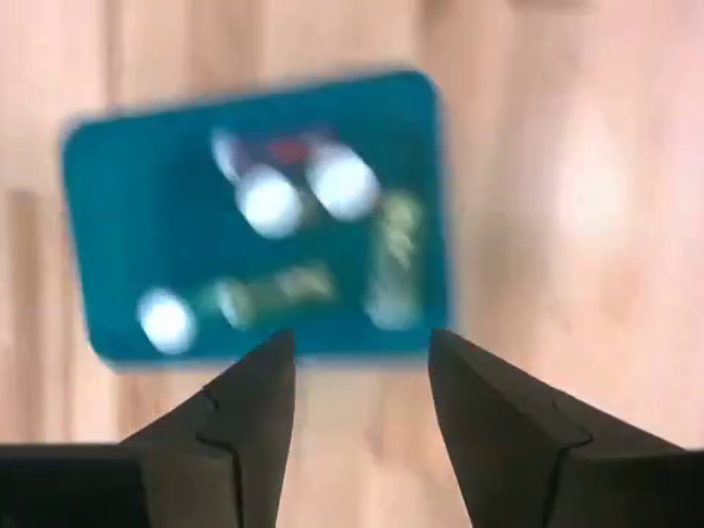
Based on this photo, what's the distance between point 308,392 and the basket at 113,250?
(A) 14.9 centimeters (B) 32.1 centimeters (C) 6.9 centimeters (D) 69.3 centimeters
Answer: (A) 14.9 centimeters
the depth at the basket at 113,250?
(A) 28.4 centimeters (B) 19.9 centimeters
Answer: (A) 28.4 centimeters
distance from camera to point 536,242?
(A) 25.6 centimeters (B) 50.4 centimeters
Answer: (A) 25.6 centimeters
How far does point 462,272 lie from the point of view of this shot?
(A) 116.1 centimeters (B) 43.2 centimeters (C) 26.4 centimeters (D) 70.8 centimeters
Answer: (C) 26.4 centimeters
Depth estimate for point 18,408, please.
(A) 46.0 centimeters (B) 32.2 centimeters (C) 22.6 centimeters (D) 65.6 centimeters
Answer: (B) 32.2 centimeters
